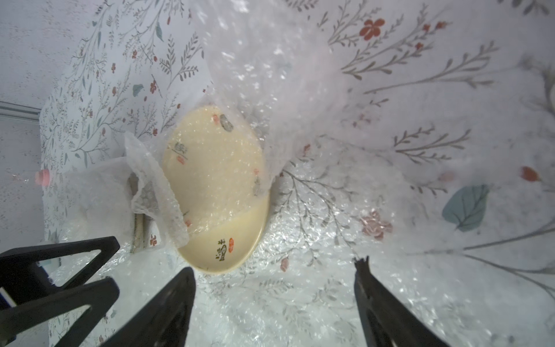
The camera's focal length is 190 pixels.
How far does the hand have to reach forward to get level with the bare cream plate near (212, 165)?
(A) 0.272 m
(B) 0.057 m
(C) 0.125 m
C
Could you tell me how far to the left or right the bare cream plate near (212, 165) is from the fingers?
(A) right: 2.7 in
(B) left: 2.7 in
B
